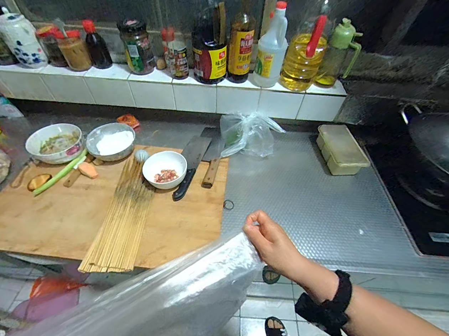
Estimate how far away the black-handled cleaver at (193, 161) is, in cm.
72.3
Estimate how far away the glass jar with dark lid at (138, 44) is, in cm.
70.1
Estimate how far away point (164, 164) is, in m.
0.620
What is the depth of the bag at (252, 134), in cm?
77.2
